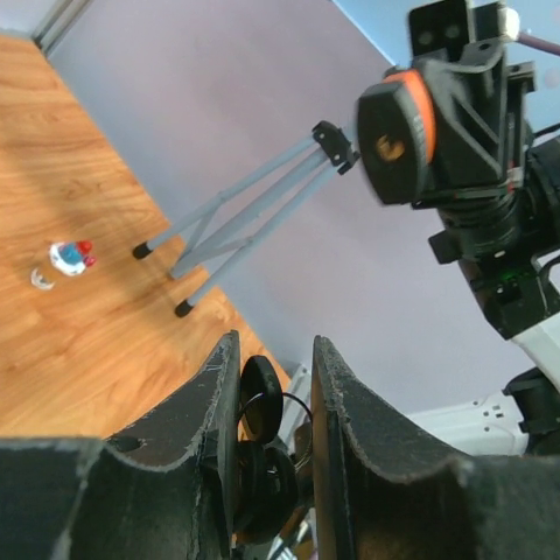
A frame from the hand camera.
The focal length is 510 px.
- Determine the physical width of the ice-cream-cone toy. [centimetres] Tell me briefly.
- Maybe 4 centimeters.
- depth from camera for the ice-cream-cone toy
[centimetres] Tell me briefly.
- Approximately 53 centimeters.
